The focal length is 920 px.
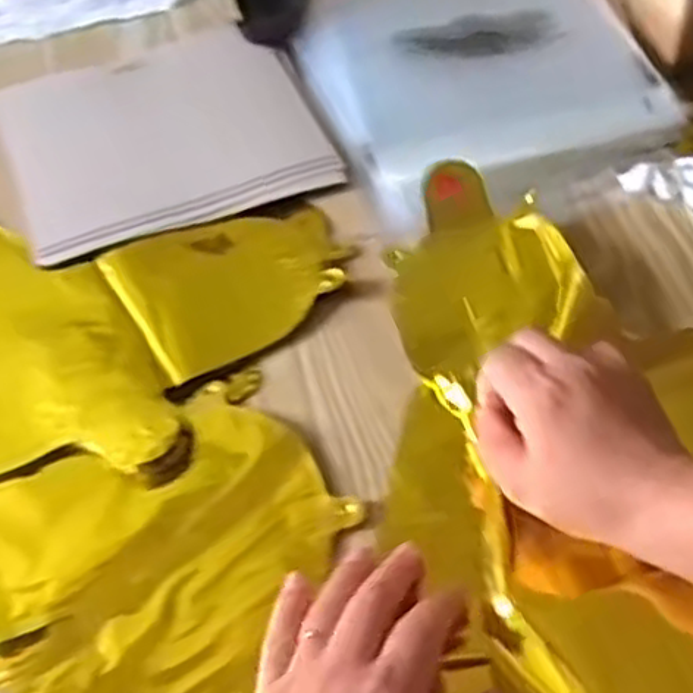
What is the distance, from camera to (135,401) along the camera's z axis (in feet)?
1.659

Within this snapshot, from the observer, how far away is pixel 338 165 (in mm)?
614

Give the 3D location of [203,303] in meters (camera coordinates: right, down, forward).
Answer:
(-0.082, -0.026, 0.556)

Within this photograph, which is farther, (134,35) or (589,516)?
(134,35)

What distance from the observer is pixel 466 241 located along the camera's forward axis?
55.2cm

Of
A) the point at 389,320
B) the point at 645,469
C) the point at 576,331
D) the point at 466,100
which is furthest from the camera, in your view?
the point at 466,100

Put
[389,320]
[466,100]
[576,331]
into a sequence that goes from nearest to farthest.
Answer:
[576,331], [389,320], [466,100]

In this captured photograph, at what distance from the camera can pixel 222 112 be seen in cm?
67.5

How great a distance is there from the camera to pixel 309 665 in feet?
1.221

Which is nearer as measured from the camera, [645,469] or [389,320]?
[645,469]

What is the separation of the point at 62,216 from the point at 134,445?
206mm

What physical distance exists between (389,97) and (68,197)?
22.2 cm

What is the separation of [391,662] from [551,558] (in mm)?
117

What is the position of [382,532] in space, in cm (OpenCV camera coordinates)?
(1.8, 9.0, 45.0)

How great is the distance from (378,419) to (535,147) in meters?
0.218

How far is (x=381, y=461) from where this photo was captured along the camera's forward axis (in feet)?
1.571

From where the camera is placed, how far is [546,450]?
41.0cm

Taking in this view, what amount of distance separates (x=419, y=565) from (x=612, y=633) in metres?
0.095

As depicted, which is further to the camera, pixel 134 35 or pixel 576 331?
pixel 134 35

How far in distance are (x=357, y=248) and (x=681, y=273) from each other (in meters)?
0.197

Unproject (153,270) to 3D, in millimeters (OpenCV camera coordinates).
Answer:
(-115, -46, 580)

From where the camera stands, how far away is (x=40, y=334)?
0.549m

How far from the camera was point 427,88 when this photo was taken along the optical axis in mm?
634
